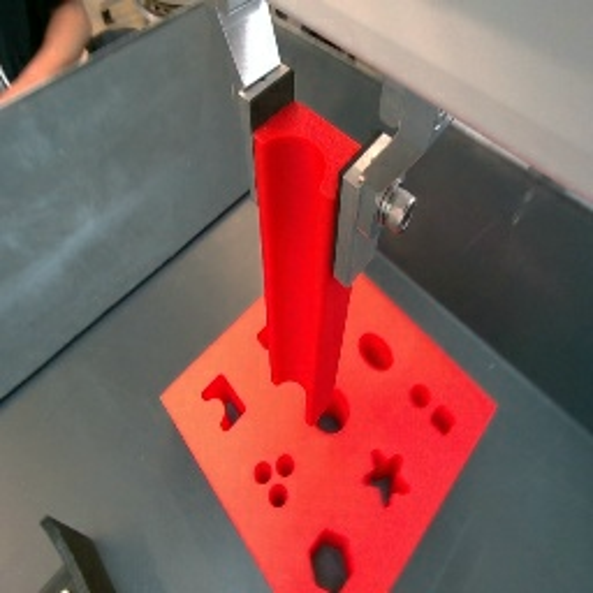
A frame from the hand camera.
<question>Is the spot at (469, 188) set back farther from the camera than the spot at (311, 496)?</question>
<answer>yes</answer>
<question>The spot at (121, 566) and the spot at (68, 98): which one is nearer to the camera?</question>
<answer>spot at (121, 566)</answer>
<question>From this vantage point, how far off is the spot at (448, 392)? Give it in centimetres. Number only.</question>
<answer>34.7</answer>
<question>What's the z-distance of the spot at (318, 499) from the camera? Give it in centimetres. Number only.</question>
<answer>30.7</answer>
